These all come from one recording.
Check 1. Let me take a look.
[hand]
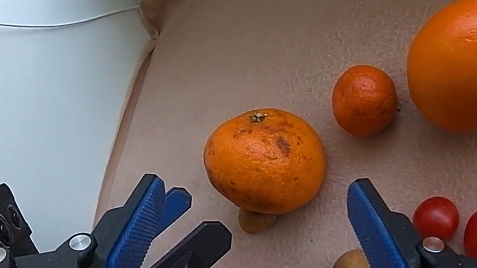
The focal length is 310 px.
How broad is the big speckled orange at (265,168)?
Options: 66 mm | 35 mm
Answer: 66 mm
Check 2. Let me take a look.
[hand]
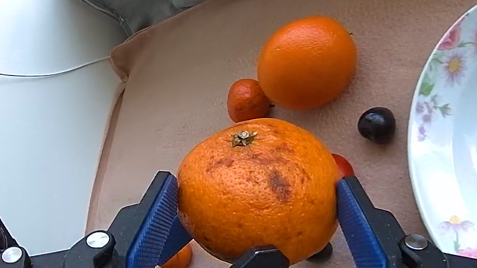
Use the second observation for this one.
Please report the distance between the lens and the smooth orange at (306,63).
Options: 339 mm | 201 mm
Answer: 201 mm
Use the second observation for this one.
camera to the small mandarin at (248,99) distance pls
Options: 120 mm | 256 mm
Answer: 256 mm
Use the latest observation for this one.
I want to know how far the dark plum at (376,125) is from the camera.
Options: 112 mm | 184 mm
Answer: 184 mm
